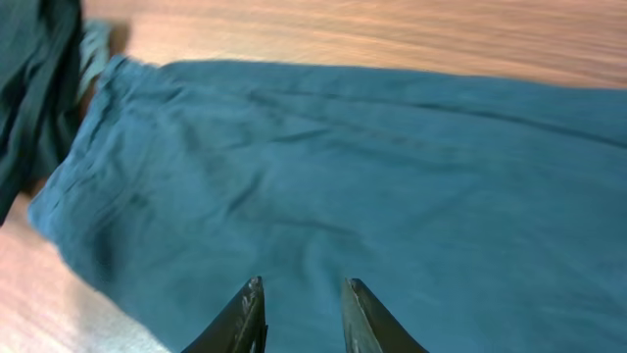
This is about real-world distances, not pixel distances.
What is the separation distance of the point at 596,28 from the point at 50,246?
525mm

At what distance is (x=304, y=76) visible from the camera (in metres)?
0.29

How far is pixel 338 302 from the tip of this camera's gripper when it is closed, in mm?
154

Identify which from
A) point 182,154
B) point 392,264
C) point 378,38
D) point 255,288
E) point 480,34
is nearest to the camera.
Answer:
point 255,288

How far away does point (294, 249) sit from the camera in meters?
0.26

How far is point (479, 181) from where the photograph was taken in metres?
0.23

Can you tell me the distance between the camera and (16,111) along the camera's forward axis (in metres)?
0.33

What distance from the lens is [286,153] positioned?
0.28 meters

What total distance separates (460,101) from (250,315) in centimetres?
23.4

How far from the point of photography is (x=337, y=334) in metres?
0.23

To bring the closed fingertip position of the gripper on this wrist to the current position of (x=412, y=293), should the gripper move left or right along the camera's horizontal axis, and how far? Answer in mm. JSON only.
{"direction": "right", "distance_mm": 72}

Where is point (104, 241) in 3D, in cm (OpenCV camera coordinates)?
(-20.1, 6.5, 30.7)

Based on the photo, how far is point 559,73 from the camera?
0.751 ft

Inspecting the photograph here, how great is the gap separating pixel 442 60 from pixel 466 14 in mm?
45

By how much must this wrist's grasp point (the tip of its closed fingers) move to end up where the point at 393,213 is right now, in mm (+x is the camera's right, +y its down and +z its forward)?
(62, -6, 144)

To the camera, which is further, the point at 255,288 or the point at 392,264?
the point at 392,264

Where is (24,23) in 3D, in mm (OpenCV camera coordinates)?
(-305, -163, 338)

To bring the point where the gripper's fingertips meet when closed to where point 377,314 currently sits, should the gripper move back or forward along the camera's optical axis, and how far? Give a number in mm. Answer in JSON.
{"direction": "back", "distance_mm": 26}

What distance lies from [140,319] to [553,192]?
34.0cm

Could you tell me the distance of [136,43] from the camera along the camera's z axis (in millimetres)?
374

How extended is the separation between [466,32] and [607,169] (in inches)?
5.51

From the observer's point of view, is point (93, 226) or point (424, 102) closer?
point (424, 102)

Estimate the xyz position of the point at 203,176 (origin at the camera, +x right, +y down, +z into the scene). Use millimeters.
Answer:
(-101, 1, 298)

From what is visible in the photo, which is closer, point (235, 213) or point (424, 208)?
point (424, 208)

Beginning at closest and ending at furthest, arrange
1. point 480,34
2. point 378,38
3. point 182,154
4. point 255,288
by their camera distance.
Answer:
point 255,288 → point 480,34 → point 378,38 → point 182,154

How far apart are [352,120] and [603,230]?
0.603 feet

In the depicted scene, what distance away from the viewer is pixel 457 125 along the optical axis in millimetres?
241
